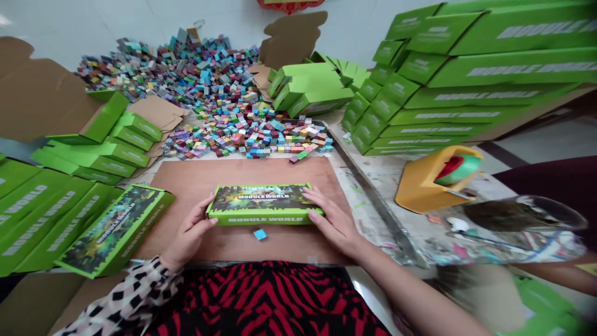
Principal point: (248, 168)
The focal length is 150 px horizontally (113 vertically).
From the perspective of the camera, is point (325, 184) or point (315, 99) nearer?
point (325, 184)

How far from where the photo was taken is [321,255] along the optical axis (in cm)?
29.0

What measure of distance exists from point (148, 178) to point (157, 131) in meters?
0.214

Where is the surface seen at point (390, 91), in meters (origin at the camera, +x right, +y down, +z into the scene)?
(0.308, -0.221, 0.316)

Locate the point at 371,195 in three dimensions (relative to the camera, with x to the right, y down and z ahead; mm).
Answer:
(288, 86, 342)

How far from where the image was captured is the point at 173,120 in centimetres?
54.2

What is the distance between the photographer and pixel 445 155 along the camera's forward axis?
0.329 m

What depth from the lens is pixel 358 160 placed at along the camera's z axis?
16.87 inches

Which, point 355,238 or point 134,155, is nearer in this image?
point 355,238

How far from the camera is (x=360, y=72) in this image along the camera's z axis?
1.896 ft

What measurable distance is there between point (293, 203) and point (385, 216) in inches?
8.42

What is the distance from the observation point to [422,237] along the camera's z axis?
11.77 inches

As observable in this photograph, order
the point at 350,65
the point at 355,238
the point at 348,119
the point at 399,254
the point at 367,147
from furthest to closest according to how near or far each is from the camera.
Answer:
the point at 350,65, the point at 348,119, the point at 367,147, the point at 399,254, the point at 355,238

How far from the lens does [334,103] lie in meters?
0.520

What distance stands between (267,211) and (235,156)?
0.269m

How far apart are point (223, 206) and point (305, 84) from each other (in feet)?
1.726

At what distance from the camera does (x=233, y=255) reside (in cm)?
29.8

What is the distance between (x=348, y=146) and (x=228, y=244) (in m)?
0.507

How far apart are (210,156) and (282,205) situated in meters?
0.329

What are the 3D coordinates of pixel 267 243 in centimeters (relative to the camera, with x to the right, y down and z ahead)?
(4.0, 20.7, 30.2)

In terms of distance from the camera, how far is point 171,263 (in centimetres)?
22.7

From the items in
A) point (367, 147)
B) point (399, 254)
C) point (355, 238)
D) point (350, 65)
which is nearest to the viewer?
point (355, 238)

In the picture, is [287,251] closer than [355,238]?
No
